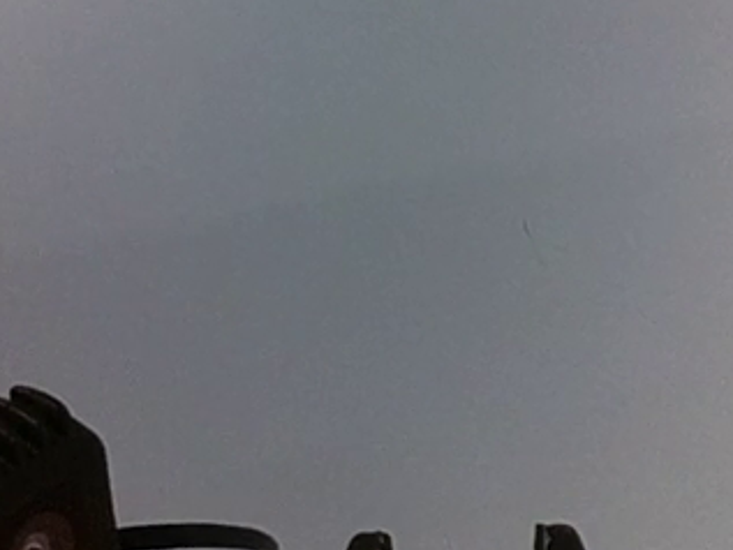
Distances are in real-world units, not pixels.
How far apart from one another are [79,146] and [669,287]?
34.4 cm

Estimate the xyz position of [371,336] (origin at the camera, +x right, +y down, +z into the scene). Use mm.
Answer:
(2, 32, 413)

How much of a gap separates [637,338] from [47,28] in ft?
1.216

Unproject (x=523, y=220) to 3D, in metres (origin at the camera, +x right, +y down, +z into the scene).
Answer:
(0.087, -0.030, 0.435)

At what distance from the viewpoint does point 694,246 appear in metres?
0.465

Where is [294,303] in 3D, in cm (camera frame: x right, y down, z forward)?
(-3.6, 1.5, 40.3)

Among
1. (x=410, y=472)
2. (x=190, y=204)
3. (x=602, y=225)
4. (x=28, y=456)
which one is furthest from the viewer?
(x=602, y=225)

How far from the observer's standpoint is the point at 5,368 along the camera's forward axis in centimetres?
36.6

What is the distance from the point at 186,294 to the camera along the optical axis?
390 millimetres

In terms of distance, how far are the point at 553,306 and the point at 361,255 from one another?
11.4 cm

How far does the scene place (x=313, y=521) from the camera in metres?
0.405

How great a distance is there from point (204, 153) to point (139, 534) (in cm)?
19.6

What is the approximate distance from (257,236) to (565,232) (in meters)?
0.173

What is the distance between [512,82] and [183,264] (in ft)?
0.676

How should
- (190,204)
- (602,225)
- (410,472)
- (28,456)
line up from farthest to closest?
(602,225), (410,472), (190,204), (28,456)

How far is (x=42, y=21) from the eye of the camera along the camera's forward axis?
0.367 metres

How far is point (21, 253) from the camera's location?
368 mm

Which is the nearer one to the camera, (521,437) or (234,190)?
(234,190)

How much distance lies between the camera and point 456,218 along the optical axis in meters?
0.425

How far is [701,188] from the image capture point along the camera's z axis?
46.7 centimetres

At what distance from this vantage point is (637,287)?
17.88 inches

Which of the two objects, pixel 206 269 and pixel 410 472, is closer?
pixel 206 269
